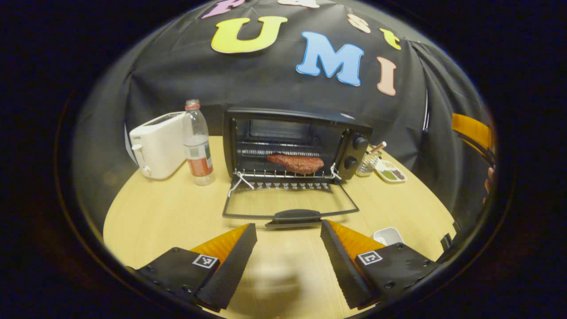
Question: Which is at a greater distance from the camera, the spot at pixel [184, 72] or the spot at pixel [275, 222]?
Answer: the spot at pixel [184, 72]

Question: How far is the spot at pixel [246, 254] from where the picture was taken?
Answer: The depth is 4 in.

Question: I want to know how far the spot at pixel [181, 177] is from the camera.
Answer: Its depth is about 14 in.

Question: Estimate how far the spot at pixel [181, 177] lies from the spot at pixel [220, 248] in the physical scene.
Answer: It comes to 15 in.

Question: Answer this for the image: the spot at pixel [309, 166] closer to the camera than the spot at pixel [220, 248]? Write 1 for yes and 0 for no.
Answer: 0

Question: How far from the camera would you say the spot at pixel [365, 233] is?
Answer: Looks like 9 in.

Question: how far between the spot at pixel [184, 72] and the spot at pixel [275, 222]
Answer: 30 in

